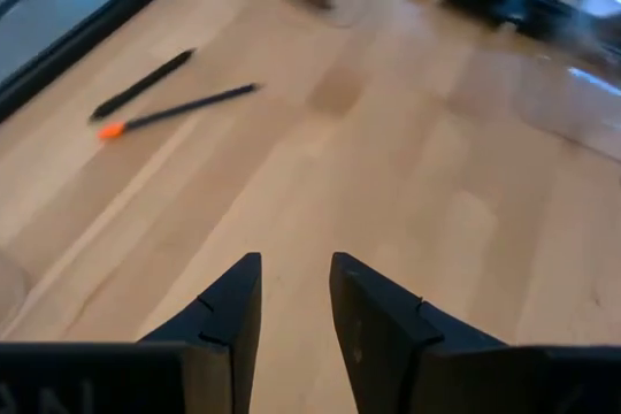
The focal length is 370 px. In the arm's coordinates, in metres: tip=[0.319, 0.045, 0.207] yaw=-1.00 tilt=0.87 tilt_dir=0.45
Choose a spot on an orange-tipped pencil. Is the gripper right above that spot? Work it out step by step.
Orange-tipped pencil: at (119, 128)
Going straight down, the gripper lands at: (238, 366)
Error right in the picture: about -0.129 m
Error up in the picture: about 0.223 m
Picture right, in the arm's axes = (cos(yaw), sin(yaw)) = (cos(-1.00), sin(-1.00)) = (0.540, -0.841)
Picture up, in the arm's axes = (-sin(yaw), cos(yaw)) = (0.841, 0.540)
Move = error right * picture right + error up * picture up = -0.129 * (0.540, -0.841) + 0.223 * (0.841, 0.540) = (0.118, 0.229) m
Target = tip + move = (0.319, 0.045) + (0.118, 0.229) = (0.437, 0.274) m
Distance to move = sqrt(0.118^2 + 0.229^2) = 0.258 m
Lined up (within 0.02 m)? 0.258 >= 0.02, so no
